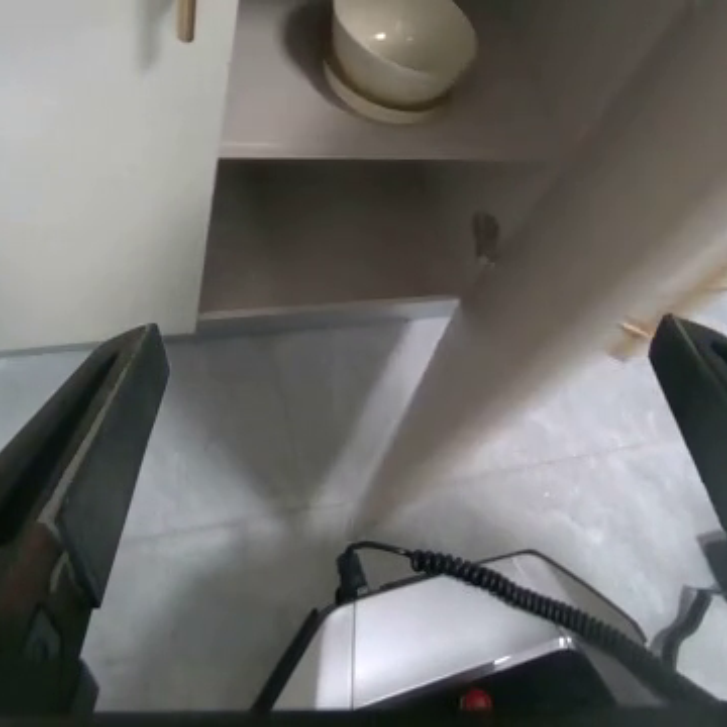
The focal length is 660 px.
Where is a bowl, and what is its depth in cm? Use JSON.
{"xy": [402, 41], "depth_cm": 66.5}
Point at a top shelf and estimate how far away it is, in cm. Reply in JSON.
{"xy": [275, 112], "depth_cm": 63.1}
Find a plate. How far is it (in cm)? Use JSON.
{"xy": [370, 106], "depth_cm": 64.6}
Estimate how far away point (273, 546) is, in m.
0.87
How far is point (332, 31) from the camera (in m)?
0.64
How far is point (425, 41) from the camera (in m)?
0.66
